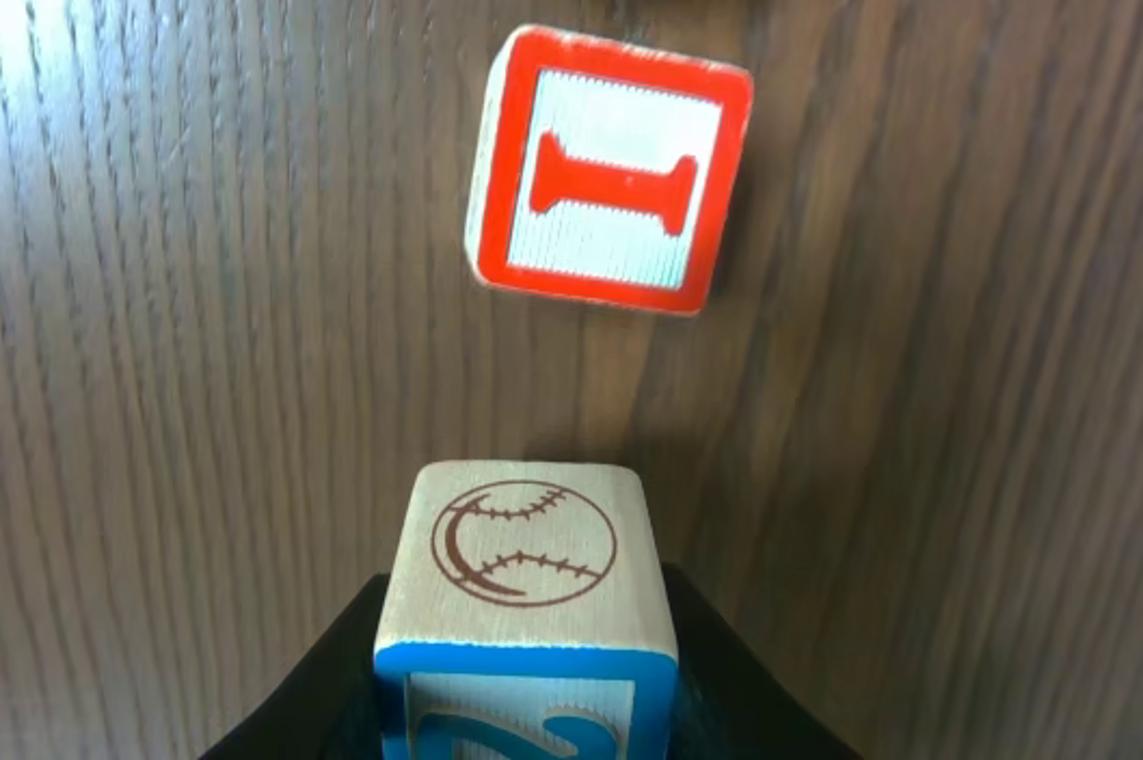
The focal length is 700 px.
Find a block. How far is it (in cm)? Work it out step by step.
Position in the image: (526, 644)
Edge pixels: (383, 611), (668, 611)
Size in pixels = 668 - 383 = 285 px
True size ≈ 3.0 cm
Distance from the camera = focal length × true size / size in pixels = 700 × 3.0 / 285 = 7.4 cm
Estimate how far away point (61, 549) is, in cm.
12.2
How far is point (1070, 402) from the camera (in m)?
0.139
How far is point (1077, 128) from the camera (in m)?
0.123
